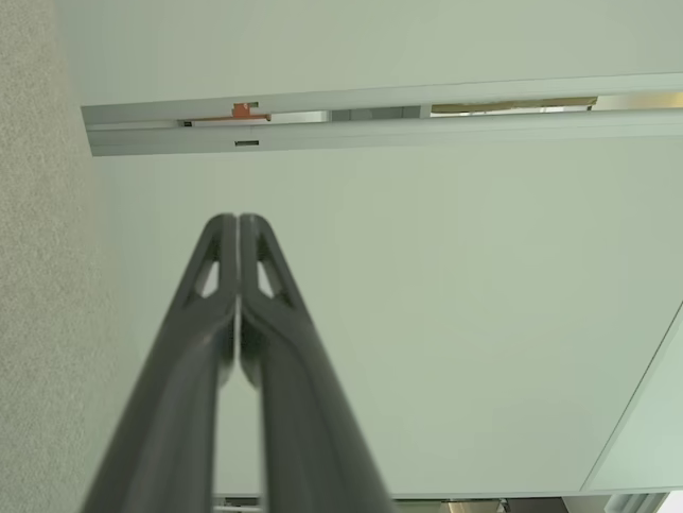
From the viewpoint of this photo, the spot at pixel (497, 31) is 69.1 cm away.
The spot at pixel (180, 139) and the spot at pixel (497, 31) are 44.7 cm apart.
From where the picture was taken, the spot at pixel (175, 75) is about 65.8 cm away.
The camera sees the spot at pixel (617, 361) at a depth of 109.8 cm.
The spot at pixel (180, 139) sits 71.4 cm from the camera.
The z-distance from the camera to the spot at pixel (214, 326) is 7.2 cm.
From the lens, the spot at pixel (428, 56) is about 69.8 cm away.
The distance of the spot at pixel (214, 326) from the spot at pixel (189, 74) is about 67.0 cm.
